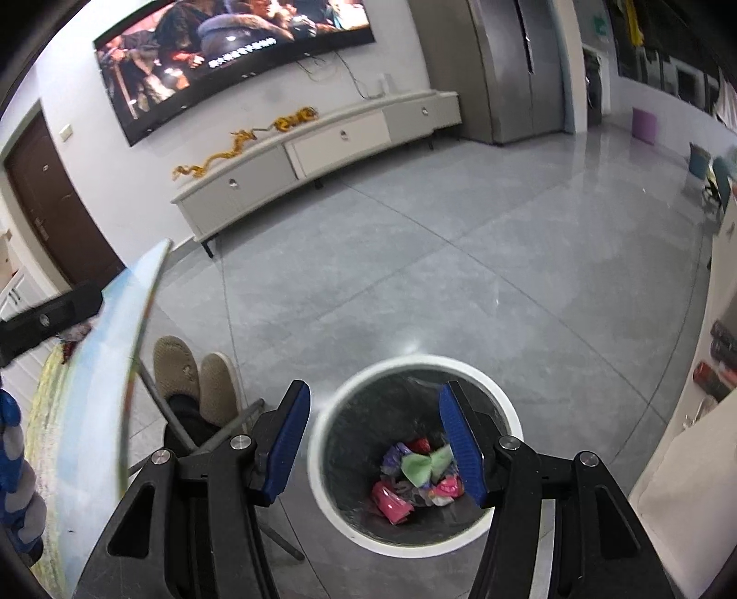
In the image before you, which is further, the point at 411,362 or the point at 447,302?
the point at 447,302

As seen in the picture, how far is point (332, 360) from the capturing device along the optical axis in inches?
28.24

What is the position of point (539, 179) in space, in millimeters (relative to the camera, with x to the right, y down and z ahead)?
(808, -666, 1117)

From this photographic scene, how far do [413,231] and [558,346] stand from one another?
0.647 metres

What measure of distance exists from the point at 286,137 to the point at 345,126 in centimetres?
32.2

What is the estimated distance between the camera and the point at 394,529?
28.5 centimetres

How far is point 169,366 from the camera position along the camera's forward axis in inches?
20.68

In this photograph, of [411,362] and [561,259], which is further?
[561,259]

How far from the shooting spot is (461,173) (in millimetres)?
1282

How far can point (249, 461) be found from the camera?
0.225 feet

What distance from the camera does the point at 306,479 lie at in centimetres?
52.3

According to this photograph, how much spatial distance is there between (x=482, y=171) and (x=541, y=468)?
1516 millimetres

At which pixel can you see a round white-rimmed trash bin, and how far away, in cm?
(507, 406), 28.3 cm

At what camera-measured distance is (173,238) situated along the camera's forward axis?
4.581 ft

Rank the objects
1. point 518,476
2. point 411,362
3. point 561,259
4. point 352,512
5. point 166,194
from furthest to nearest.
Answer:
point 166,194, point 561,259, point 411,362, point 352,512, point 518,476

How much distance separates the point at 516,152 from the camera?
1.382m

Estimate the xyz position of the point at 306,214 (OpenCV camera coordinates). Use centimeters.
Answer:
(-34.3, -49.7, 133.8)

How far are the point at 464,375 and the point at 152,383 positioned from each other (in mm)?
437
